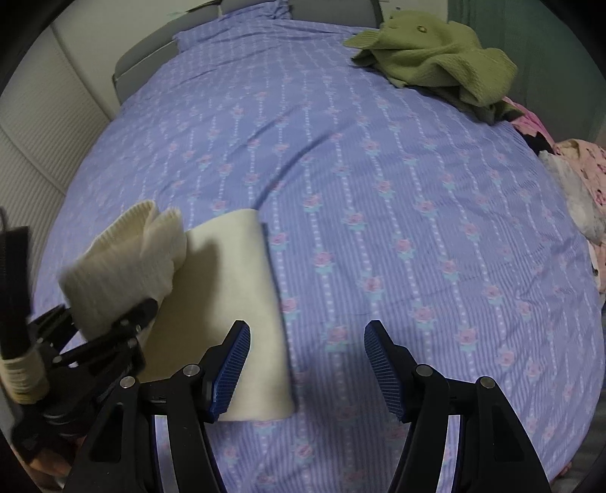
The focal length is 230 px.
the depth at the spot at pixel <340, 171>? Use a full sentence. From the lens, the spot at pixel <340, 171> is about 0.31m away.
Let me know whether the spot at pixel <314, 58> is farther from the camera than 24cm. Yes
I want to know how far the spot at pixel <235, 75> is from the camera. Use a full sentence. The spot at pixel <235, 75> has a depth from the camera of 0.57m.
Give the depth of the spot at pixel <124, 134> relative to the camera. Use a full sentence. The distance between the lens and the spot at pixel <124, 134> is 0.59m.
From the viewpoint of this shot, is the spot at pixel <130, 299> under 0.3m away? Yes
